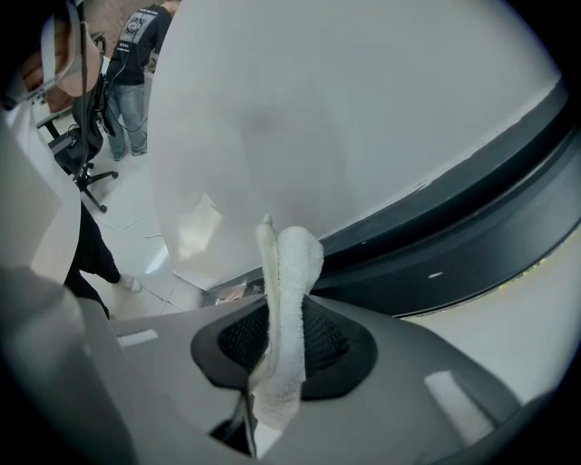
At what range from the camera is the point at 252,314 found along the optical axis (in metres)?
0.078

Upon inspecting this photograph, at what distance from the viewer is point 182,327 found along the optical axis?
0.150ft

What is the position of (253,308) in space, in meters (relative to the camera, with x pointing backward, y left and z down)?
(-0.082, 0.025, 0.052)

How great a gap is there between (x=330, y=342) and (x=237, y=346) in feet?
0.183

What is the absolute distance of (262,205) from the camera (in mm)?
201

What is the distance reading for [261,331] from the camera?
90 mm

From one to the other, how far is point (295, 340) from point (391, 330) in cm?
7.5

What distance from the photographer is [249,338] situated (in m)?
0.074

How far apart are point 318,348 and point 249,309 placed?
0.189 feet

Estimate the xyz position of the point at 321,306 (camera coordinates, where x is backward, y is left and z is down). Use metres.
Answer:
(-0.083, -0.020, 0.051)

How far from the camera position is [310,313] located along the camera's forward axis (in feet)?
0.307

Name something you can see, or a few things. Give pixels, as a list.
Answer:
- white cloth [290, 272]

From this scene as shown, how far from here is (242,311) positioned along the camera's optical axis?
7.4 cm

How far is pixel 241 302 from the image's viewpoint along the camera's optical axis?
8.5cm
